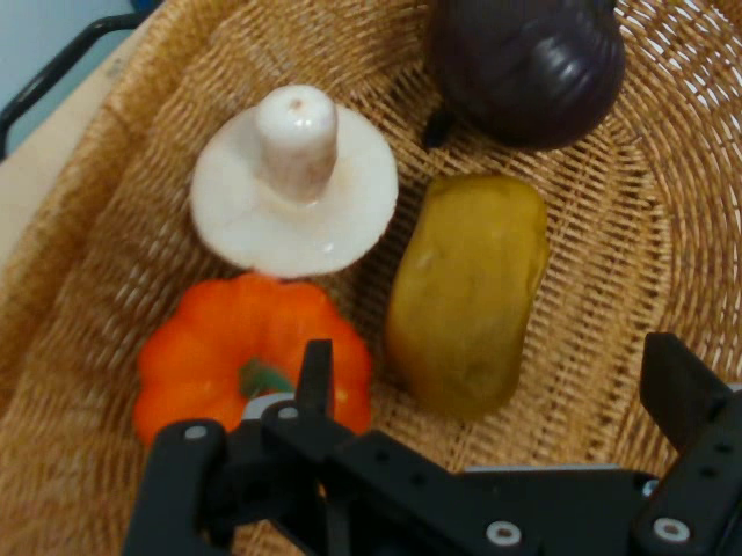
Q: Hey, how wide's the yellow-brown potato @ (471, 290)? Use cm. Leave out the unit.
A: 4.8
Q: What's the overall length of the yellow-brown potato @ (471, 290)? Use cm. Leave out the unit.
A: 9.1
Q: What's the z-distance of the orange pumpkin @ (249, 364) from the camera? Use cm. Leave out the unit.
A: 22.8
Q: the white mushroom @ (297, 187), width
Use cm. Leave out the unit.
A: 7.8
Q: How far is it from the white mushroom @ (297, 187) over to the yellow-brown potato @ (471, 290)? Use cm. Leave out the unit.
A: 7.1
